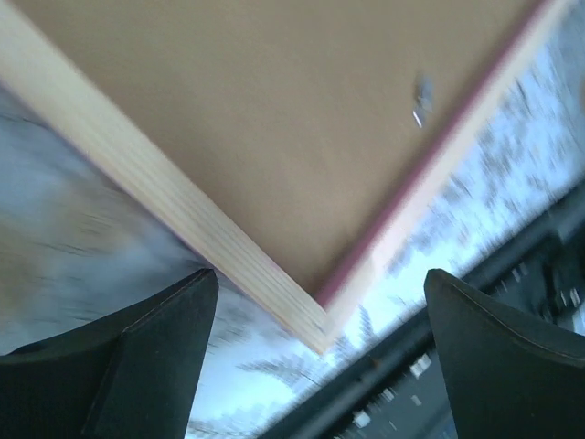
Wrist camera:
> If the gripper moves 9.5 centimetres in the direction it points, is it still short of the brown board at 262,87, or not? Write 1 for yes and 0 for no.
0
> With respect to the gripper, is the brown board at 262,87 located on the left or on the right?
Left
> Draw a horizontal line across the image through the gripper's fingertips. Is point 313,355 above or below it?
Below
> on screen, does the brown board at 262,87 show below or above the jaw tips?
Above
